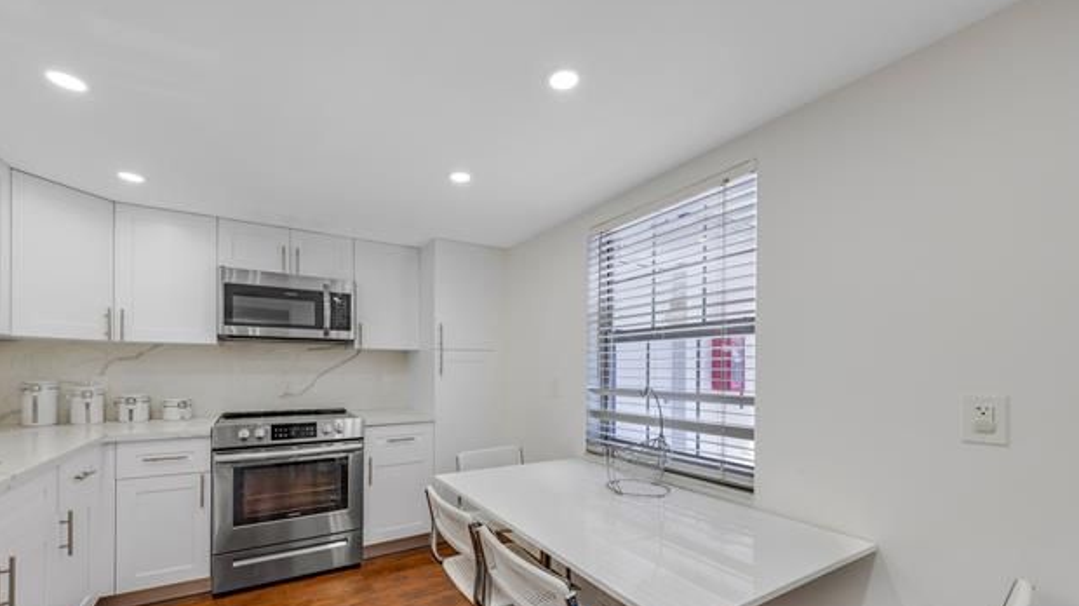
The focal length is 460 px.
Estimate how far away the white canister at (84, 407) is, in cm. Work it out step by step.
Edge pixels: (86, 384), (86, 425)
Real size ≈ 23.6 cm
Apparent size = 425 − 384 = 41 px
Distance = focal length × real size ÷ apparent size = 460 × 23.6 ÷ 41 = 264.8 cm
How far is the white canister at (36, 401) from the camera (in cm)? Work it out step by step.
Edge pixels: (39, 381), (39, 426)
Real size ≈ 24.7 cm
Apparent size = 426 − 381 = 45 px
Distance = focal length × real size ÷ apparent size = 460 × 24.7 ÷ 45 = 252.5 cm
